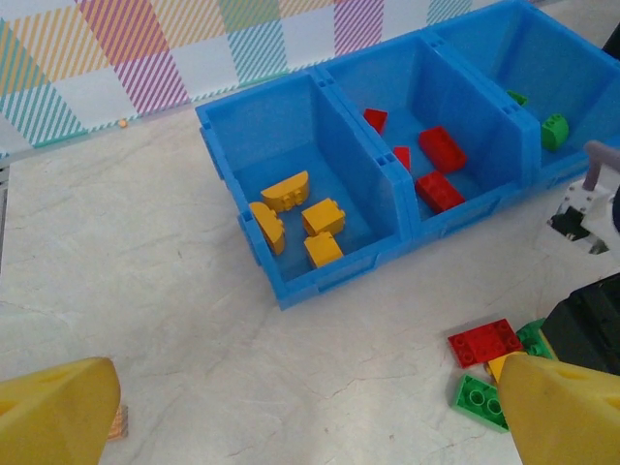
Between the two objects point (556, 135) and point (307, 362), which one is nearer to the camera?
point (307, 362)

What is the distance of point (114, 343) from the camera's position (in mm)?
416

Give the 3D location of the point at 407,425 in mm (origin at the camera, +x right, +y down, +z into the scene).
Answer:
(97, 180, 354)

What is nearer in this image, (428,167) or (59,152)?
(428,167)

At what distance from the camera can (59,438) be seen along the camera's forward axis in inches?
2.85

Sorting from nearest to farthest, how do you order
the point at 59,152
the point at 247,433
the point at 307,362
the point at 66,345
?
the point at 247,433, the point at 307,362, the point at 66,345, the point at 59,152

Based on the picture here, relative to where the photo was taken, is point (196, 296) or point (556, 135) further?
point (556, 135)

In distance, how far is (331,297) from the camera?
42.5 cm

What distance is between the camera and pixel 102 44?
20.66 inches

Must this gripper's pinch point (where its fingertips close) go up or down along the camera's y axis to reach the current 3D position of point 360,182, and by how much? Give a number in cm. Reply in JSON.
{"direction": "up", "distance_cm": 9.3}

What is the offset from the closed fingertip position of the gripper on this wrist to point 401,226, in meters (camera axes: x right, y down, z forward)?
(0.097, -0.043, 0.290)

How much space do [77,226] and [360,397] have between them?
0.419 metres

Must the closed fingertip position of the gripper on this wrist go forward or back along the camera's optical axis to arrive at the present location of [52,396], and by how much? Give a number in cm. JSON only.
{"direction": "back", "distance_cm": 2.2}

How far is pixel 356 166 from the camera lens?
424 mm

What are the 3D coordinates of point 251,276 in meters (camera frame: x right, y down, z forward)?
(-0.062, 0.050, 0.447)

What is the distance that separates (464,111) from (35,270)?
22.27 inches

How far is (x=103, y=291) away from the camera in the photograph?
1.480 feet

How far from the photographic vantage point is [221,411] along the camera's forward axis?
373mm

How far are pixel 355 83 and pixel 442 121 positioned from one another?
0.417ft

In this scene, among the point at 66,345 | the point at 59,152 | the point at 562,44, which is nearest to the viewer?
the point at 66,345

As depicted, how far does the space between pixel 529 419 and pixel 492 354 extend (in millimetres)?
321

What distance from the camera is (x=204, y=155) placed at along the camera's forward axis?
0.551m

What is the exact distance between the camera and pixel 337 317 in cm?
41.4

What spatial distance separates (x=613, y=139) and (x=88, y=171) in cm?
69.1

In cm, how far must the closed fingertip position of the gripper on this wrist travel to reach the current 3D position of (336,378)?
31.0

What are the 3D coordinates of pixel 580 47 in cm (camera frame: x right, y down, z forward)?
(33.0, -22.2, 45.0)

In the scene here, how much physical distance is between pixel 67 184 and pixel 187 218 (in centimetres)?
20.1
